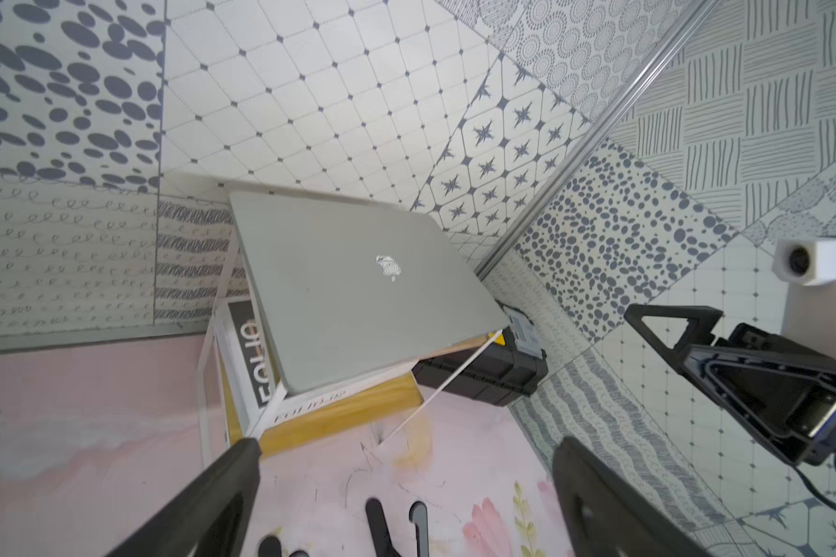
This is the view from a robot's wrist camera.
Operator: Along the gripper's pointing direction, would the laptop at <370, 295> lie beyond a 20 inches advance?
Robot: no
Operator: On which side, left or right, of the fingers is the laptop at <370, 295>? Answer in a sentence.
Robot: The laptop at <370, 295> lies to the gripper's left.
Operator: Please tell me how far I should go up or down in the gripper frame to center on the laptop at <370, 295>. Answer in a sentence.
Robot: You'd move 2.7 inches down.
